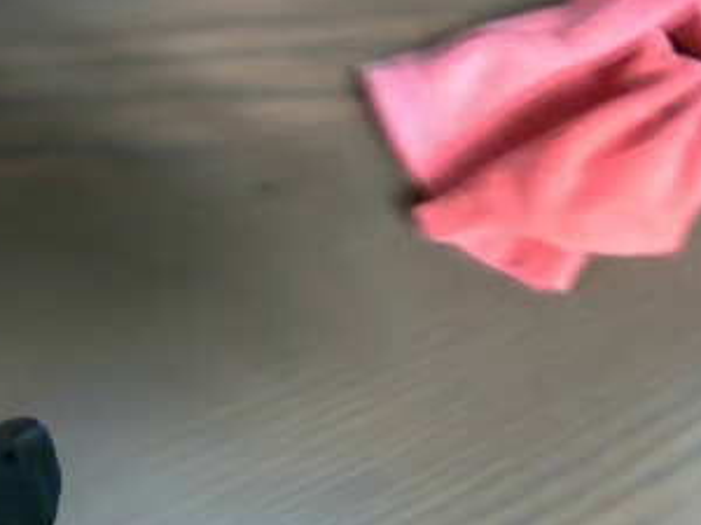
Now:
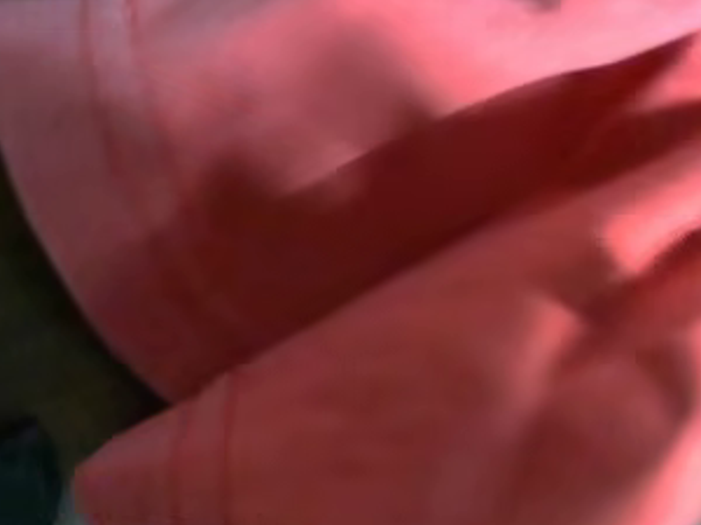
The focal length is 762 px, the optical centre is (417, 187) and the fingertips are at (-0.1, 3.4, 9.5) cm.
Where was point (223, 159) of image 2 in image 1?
[453, 113]
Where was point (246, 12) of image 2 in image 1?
[448, 57]
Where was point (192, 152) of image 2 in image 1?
[443, 112]
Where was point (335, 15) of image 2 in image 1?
[479, 55]
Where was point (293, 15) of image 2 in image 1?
[464, 58]
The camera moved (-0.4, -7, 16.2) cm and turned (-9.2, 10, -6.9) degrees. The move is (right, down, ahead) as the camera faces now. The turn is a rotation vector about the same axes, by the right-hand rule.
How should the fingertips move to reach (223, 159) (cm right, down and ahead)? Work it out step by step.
Same point in image 1: (453, 113)
Lens distortion: small
Corrected for the turn = (453, 113) rotated by (9.2, -10, 6.9) degrees = (335, -18)
Shift in y = -18 - 159 = -177 px
Pixels from centre = -18 - 187 = -205 px
Depth = (focal length * move down - pixels from centre * move ahead) / shift = (762 * (-7) - (-205) * 16.2) / (-177) = (-5334 - (-3321)) / (-177) = -2013 / (-177) = 11.4 cm
Right of the camera = (x - centre x) * depth / focal length = (223 - 417) * 11.4 / 762 = -2.9 cm
Down from the camera = (y - centre y) * depth / focal length = (159 - 187) * 11.4 / 762 = -0.4 cm
From the fingertips = (right, down, depth) - fingertips = (-2.9, -0.4, 11.4) - (-0.1, 3.4, 9.5) = (-2.8, -3.8, 1.9) cm
Between the fingers? no
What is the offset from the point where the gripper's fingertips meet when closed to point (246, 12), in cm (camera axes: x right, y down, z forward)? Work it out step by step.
Same point in image 1: (448, 57)
Lens distortion: small
Corrected for the turn = (448, 57) rotated by (9.2, -10, 6.9) degrees = (337, -78)
Shift in x = 337 - 246 = 91 px
Pixels from centre = 337 - 417 = -80 px
Depth = (focal length * move right - pixels from centre * move ahead) / shift = (762 * (-0.4) - (-80) * 16.2) / 91 = (-304.8 - (-1296)) / 91 = 991.2 / 91 = 10.9 cm
Right of the camera = (x - centre x) * depth / focal length = (246 - 417) * 10.9 / 762 = -2.4 cm
Down from the camera = (y - centre y) * depth / focal length = (12 - 187) * 10.9 / 762 = -2.5 cm
From the fingertips = (right, down, depth) - fingertips = (-2.4, -2.5, 10.9) - (-0.1, 3.4, 9.5) = (-2.3, -5.9, 1.4) cm
Between the fingers? no
